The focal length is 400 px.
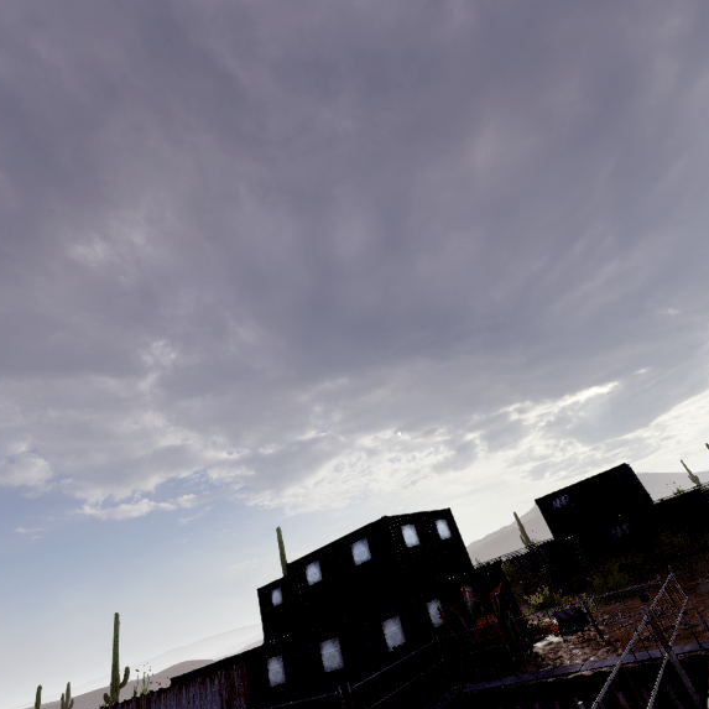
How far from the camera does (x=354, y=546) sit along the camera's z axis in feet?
50.1

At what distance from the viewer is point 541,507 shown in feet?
86.1

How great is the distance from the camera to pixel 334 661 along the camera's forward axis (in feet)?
38.6

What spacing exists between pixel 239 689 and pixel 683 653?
13943 millimetres

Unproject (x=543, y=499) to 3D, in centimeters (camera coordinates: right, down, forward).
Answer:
(1282, 1009, 2631)

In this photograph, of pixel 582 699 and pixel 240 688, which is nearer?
pixel 582 699

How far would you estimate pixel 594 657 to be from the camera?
9738mm

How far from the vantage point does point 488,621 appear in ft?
38.3

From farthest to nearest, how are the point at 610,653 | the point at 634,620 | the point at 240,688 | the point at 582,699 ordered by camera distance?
the point at 240,688 > the point at 634,620 > the point at 610,653 > the point at 582,699

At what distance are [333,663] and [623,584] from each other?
531 inches

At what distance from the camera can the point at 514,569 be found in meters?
28.1

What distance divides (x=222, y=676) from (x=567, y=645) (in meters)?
12.4

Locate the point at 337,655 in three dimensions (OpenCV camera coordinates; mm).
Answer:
(-494, 9158, 11753)

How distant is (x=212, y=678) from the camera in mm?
15417

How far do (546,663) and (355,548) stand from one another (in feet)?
22.9

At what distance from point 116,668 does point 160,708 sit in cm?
3063

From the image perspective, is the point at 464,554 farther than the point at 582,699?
Yes

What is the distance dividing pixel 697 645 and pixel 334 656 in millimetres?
9157

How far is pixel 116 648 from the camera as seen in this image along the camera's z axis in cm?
3993

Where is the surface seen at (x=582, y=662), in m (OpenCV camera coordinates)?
(5.73, 7.85, 9.71)

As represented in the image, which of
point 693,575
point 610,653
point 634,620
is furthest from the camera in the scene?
point 693,575

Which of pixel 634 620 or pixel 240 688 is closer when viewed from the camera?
pixel 634 620

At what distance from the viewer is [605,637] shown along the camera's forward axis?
1090 centimetres
